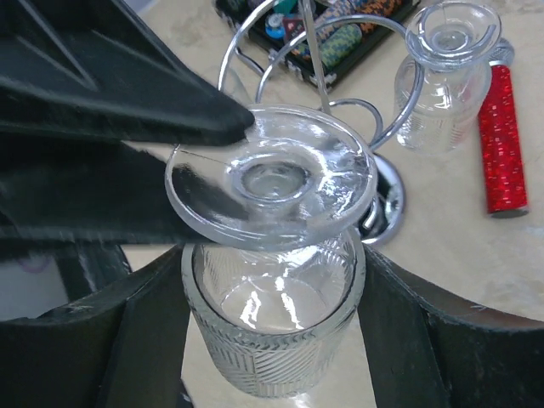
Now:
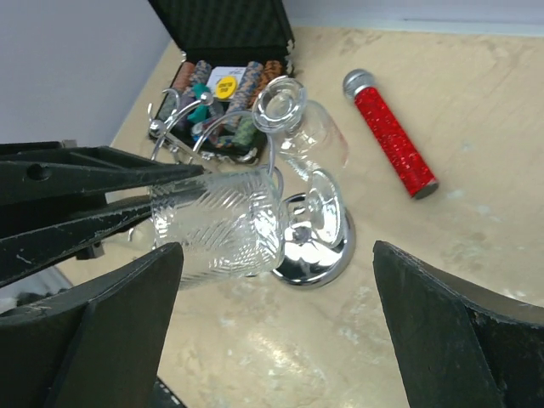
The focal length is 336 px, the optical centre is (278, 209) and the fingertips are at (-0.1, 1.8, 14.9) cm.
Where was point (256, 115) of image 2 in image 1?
[411, 35]
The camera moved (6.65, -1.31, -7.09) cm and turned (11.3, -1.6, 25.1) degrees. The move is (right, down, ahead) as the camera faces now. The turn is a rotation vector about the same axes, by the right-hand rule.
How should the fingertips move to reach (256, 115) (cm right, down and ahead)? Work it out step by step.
In image 1: (411, 35)
Lens distortion: small
With the camera's turn undone = (411, 35) rotated by (-11.3, 1.6, -25.1) degrees = (343, 72)
Parallax in x = 343 - 256 = 87 px
Pixels from centre = 343 - 278 = 65 px
Depth = (focal length × move right - pixels from centre × move ahead) / parallax = (336 × 6.65 - 65 × (-7.09)) / 87 = (2234.4 - (-460.85)) / 87 = 2695.25 / 87 = 31.0 cm
Right of the camera = (x - centre x) × depth / focal length = (256 - 278) × 31.0 / 336 = -2.0 cm
Down from the camera = (y - centre y) × depth / focal length = (115 - 209) × 31.0 / 336 = -8.7 cm
From the fingertips = (right, down, depth) - fingertips = (-2.0, -8.7, 31.0) - (-0.1, 1.8, 14.9) = (-1.9, -10.5, 16.1) cm
Would closing now pinch that exact spot? no
